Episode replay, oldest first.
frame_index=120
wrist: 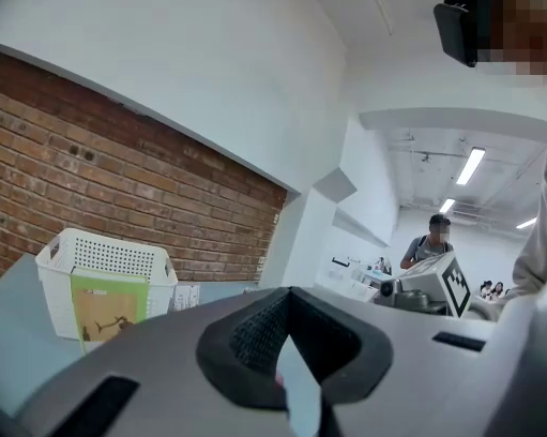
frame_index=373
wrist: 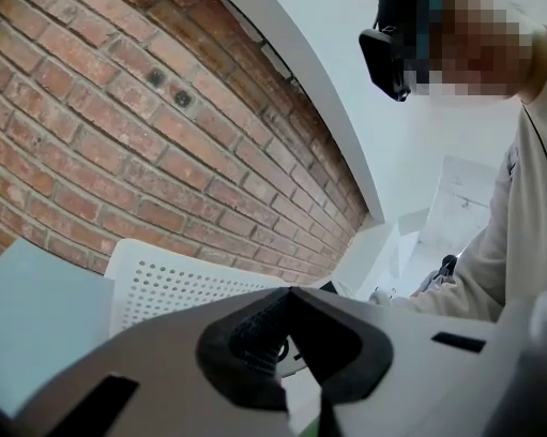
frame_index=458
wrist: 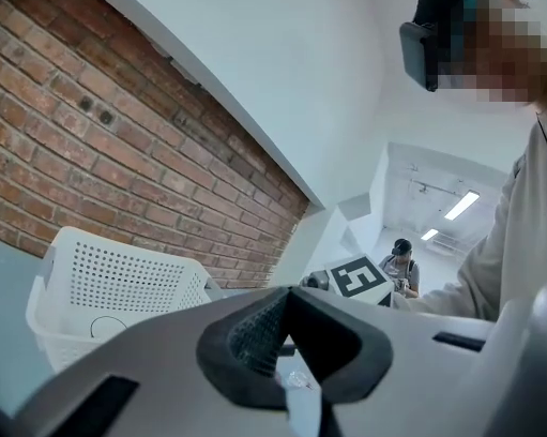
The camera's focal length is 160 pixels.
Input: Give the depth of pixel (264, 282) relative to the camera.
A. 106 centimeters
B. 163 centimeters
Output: A
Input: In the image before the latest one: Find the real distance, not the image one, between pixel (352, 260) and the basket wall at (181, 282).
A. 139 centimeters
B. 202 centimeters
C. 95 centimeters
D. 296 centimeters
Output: C
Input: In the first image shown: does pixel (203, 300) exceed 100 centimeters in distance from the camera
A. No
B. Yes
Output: A
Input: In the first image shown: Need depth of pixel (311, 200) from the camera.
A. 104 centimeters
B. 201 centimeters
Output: A
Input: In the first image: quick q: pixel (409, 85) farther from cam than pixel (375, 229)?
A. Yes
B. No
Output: B
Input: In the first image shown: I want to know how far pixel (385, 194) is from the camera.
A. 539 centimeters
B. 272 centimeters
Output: B
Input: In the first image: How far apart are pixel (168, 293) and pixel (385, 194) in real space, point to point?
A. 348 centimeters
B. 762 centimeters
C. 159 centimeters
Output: A
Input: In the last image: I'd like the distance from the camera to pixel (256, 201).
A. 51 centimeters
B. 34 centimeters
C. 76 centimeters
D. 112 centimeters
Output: C
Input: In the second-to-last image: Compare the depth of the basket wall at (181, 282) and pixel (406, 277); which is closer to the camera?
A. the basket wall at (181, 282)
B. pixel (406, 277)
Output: A
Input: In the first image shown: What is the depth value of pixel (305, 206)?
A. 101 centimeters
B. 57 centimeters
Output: A
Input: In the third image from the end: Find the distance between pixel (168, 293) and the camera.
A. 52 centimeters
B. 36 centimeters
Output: B
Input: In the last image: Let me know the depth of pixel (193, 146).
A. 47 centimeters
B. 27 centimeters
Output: A
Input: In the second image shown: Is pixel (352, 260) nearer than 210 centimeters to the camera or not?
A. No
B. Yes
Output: B
